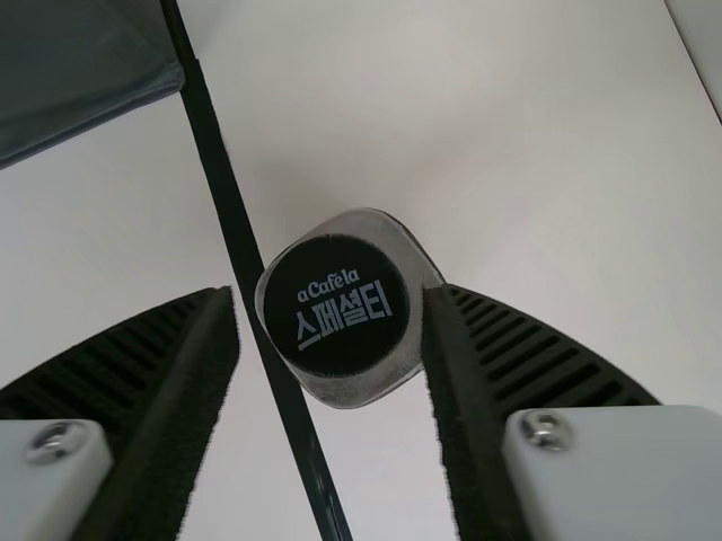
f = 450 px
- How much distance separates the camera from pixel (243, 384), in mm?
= 284
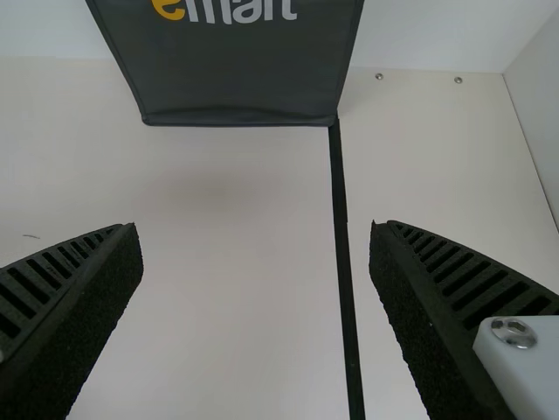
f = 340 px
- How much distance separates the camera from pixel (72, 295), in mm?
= 78
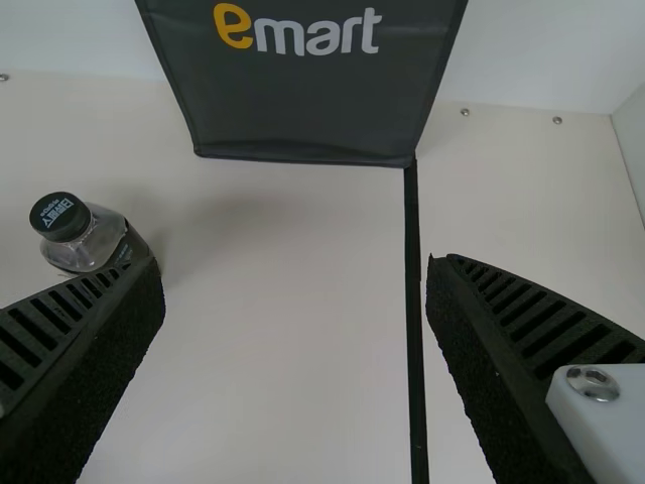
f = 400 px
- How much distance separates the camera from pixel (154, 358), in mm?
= 426
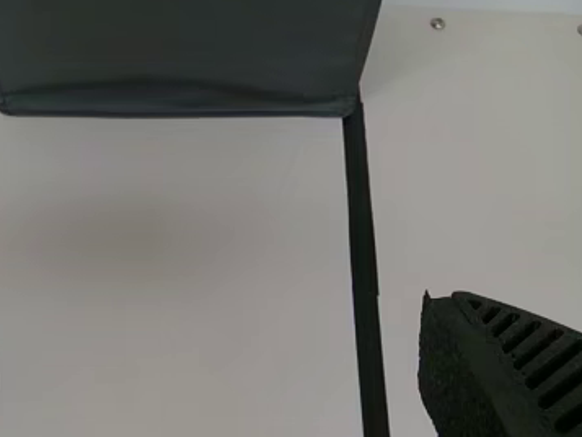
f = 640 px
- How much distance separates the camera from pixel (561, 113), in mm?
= 576
